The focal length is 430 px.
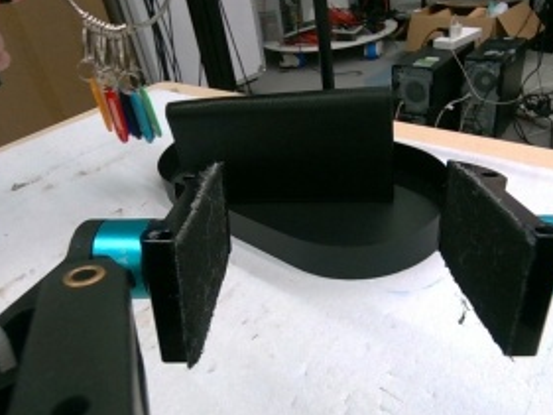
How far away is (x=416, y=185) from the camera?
14.45 inches

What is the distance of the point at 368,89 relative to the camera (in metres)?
0.323

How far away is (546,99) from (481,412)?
1961 millimetres

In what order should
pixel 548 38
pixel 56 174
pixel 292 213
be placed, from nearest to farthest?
pixel 292 213, pixel 56 174, pixel 548 38

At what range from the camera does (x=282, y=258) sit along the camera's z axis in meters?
0.318

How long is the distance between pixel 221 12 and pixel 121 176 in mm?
1147

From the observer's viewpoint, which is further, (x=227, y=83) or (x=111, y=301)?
(x=227, y=83)

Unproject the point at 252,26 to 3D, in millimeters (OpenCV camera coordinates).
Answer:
(-128, -1013, 2425)

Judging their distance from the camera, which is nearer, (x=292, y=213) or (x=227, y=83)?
(x=292, y=213)

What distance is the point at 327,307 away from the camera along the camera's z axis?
0.275 m

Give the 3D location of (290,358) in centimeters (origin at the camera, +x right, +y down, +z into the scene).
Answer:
(0.8, 8.9, 24.8)

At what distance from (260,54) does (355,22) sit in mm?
879

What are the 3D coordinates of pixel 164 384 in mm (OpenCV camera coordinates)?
(-65, 103, 249)

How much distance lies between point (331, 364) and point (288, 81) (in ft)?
8.591

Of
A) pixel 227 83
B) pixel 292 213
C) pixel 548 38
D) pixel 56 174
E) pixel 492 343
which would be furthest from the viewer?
pixel 548 38

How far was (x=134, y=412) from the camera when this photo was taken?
0.162 feet

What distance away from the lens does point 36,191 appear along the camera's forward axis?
0.489 meters

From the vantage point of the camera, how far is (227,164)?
1.238 ft

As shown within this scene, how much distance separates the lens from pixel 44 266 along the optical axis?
367 mm

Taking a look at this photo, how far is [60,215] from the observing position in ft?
1.428

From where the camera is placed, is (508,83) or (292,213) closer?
(292,213)

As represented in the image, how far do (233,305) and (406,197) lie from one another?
17.3 centimetres

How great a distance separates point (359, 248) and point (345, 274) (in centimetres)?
2.5
